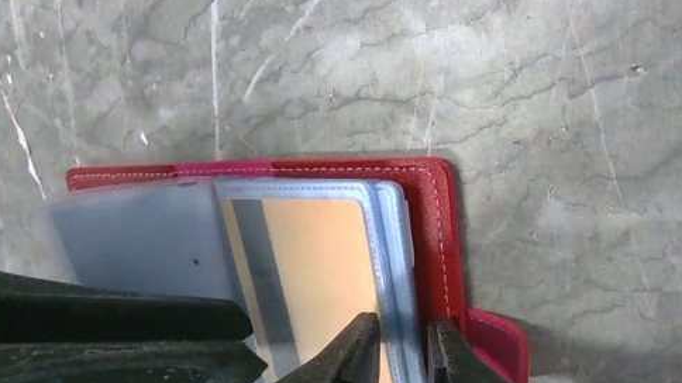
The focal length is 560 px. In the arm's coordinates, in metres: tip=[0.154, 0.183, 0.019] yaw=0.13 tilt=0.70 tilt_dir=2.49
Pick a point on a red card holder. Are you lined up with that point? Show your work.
Red card holder: pixel (500, 344)
Spot straight below the gripper: (413, 321)
Offset right in the image ~ 0.023 m
Offset up in the image ~ -0.003 m
Image right, in the arm's axes = (cos(yaw), sin(yaw)) = (cos(0.13), sin(0.13)) = (0.992, 0.130)
Image up, in the arm's axes = (-sin(yaw), cos(yaw)) = (-0.130, 0.992)
Move = offset right * image right + offset up * image up = 0.023 * (0.992, 0.130) + (-0.003) * (-0.130, 0.992) = (0.023, 0.000) m
Target = tip + move = (0.154, 0.183) + (0.023, 0.000) = (0.177, 0.183) m
Length of the move = sqrt(0.023**2 + 0.000**2) = 0.023 m
Lined up (within 0.02 m)? 0.023 >= 0.02, so no
